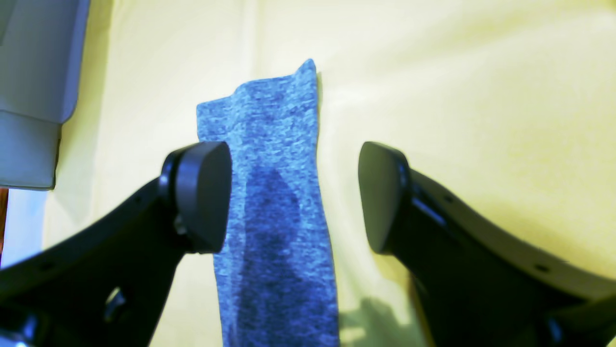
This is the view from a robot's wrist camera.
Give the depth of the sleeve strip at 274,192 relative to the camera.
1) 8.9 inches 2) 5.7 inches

2) 5.7 inches

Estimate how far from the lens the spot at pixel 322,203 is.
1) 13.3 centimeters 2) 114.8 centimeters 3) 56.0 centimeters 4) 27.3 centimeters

1) 13.3 centimeters

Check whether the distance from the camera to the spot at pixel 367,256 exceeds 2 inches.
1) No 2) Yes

2) Yes

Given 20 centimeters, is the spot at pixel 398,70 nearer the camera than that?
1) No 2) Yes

2) Yes

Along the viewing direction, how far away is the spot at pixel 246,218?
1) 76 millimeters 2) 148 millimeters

2) 148 millimeters

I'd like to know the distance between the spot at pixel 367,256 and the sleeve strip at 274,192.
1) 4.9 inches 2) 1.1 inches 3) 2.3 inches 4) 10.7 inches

3) 2.3 inches

